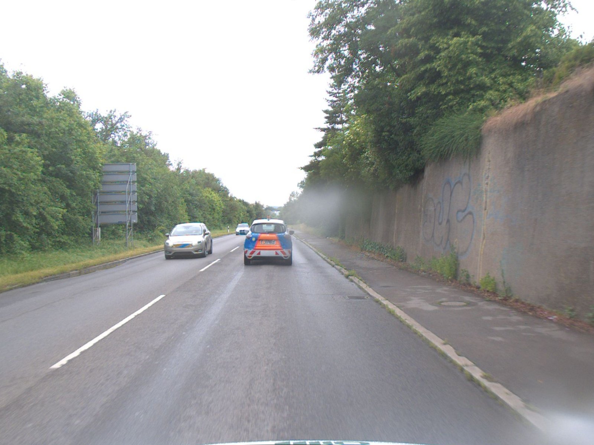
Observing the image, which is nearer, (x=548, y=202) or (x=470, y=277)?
(x=548, y=202)

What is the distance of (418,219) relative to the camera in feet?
59.7

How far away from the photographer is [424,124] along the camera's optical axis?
53.5 feet

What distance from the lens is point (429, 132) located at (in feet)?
53.0

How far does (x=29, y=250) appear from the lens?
1007 inches

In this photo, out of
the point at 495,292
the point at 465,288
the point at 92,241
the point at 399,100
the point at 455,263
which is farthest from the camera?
the point at 92,241

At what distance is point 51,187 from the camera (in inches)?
1149

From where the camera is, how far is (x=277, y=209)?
65.9ft

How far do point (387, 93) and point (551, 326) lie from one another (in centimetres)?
1203

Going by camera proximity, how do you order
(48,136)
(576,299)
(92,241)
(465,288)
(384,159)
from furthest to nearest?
(92,241), (48,136), (384,159), (465,288), (576,299)

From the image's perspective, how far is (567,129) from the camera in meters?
9.11

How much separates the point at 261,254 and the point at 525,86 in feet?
32.8

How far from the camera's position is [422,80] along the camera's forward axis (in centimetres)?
1565

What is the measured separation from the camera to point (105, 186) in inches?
1372

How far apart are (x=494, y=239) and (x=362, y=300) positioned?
2828mm

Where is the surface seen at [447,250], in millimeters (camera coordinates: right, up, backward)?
(3762, -670, -14975)

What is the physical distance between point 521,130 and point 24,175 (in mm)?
19137

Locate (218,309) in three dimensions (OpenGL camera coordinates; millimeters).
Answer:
(-1327, -1403, -10142)

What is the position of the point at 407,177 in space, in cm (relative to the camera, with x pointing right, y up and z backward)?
(342, 135, -1869)

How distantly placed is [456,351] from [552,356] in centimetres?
102

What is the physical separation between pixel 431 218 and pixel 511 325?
8.58 m

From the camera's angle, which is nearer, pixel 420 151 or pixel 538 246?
pixel 538 246

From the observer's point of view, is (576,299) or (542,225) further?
(542,225)
